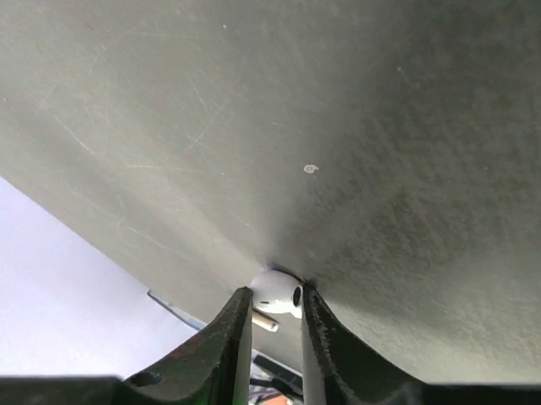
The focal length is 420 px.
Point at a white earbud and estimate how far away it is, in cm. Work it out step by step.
Position in the image: (276, 290)
Endpoints: (275, 270), (275, 312)
Apparent size = 312 - 270 = 42 px
Actual size ~ 1.5 cm
Distance = focal length * actual size / apparent size = 420 * 1.5 / 42 = 15.0 cm
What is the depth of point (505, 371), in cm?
11.3
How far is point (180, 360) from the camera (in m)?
0.082
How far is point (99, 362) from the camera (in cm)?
53.9
